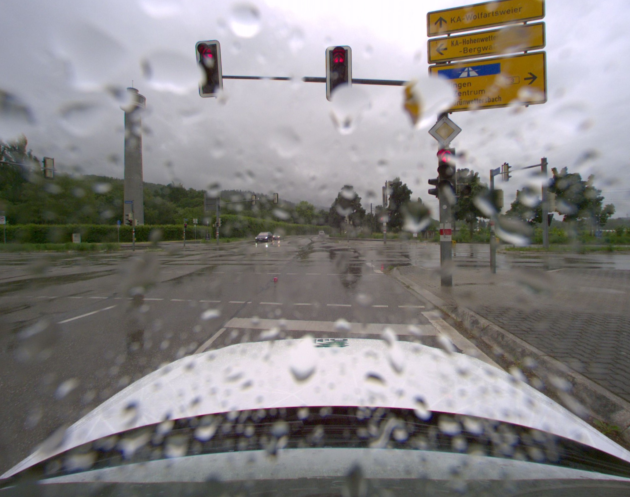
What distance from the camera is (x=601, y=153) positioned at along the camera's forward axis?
6.90 metres

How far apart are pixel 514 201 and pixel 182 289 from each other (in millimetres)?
58191

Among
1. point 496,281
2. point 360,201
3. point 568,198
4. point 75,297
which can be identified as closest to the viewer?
point 75,297

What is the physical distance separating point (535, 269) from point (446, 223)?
5740mm

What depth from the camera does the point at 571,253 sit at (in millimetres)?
16237

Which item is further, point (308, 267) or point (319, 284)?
point (308, 267)

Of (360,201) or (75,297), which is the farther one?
(360,201)

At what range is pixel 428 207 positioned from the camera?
7.59 m

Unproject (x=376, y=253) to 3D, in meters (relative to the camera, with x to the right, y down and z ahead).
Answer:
(3.73, 0.27, 17.86)

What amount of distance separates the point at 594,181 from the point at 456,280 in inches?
1531

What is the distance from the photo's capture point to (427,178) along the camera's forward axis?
7704mm

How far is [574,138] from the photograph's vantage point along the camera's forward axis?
7.01 meters

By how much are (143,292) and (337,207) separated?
46.6m

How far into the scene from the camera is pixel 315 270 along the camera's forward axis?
36.3 feet

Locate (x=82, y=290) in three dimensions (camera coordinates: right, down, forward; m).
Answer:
(-6.18, 1.08, 8.10)

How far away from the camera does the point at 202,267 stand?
12.5m

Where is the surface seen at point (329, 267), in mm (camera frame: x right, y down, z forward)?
(603, 705, 11868)

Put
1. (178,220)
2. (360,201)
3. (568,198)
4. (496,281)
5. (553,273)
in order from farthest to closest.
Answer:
(178,220) → (360,201) → (568,198) → (553,273) → (496,281)

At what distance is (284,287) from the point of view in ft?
25.7

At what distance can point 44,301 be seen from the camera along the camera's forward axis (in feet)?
22.4

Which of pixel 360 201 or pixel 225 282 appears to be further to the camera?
pixel 360 201

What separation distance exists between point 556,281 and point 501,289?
2.26 meters

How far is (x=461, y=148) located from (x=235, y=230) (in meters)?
46.2
